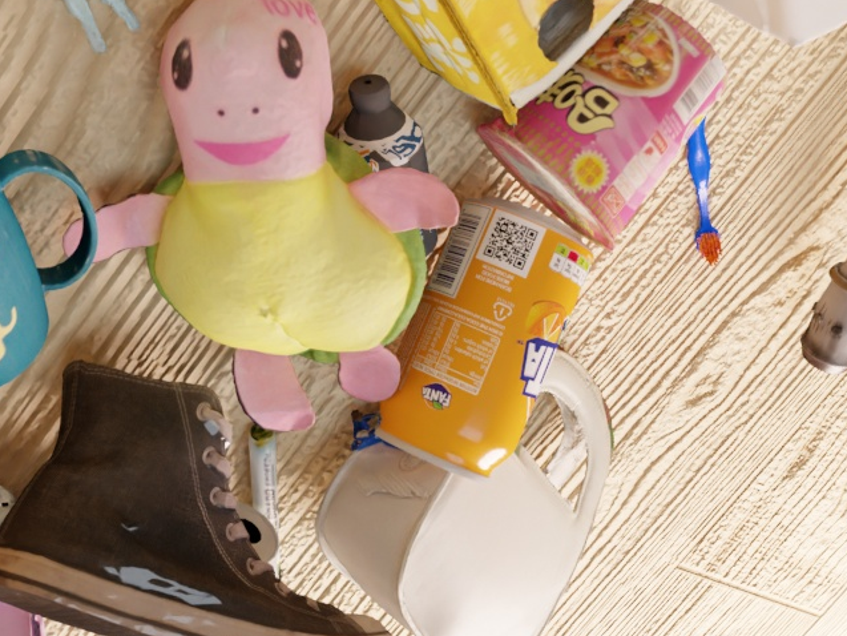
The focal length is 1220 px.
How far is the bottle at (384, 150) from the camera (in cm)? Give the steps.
Endpoints: (360, 75), (428, 254)
Real span ≈ 9.9 cm
Span in the image = √((428 - 360)² + (254 - 75)²) = 191 px
Distance = focal length · real span / span in the image = 1220 · 9.9 / 191 = 63.2 cm
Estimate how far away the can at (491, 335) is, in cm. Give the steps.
Endpoints: (536, 211), (433, 462)
Real span ≈ 14.8 cm
Span in the image = √((536 - 433)² + (462 - 211)²) = 271 px
Distance = focal length · real span / span in the image = 1220 · 14.8 / 271 = 66.6 cm
